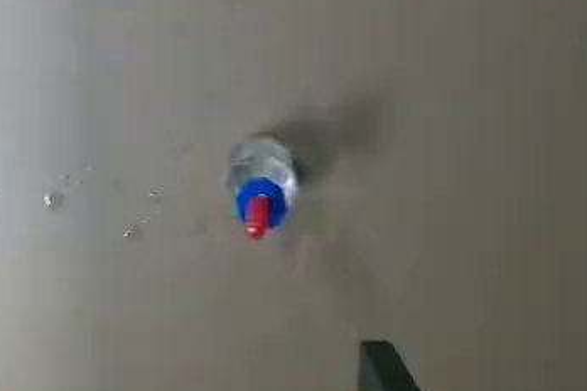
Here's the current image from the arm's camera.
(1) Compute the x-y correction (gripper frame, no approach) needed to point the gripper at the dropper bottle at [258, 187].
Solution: right by 1.7 inches, then down by 1.0 inches
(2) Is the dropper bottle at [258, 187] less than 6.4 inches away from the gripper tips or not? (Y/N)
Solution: N
